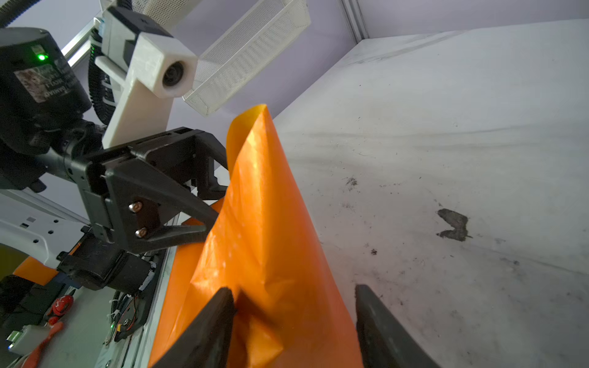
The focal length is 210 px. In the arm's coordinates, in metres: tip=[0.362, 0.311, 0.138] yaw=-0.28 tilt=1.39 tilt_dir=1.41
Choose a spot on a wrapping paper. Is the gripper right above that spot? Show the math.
Wrapping paper: pixel (260, 254)
Spot straight below the gripper: (292, 297)
Error right in the image ≈ 0.005 m, ignoring height (the point only appears left of the landing spot because of the viewpoint)
Error up in the image ≈ 0.002 m
Image right, in the arm's axes = (cos(yaw), sin(yaw)) = (cos(-0.28), sin(-0.28)) = (0.961, -0.276)
Image up, in the arm's axes = (-sin(yaw), cos(yaw)) = (0.276, 0.961)
Move = error right × image right + error up × image up = 0.005 × (0.961, -0.276) + 0.002 × (0.276, 0.961) = (0.005, 0.001) m
New position = tip + move = (0.362, 0.311) + (0.005, 0.001) = (0.367, 0.312) m
Length of the move = √(0.005² + 0.001²) = 0.005 m
Lined up (within 0.02 m)? 0.005 < 0.02, so yes
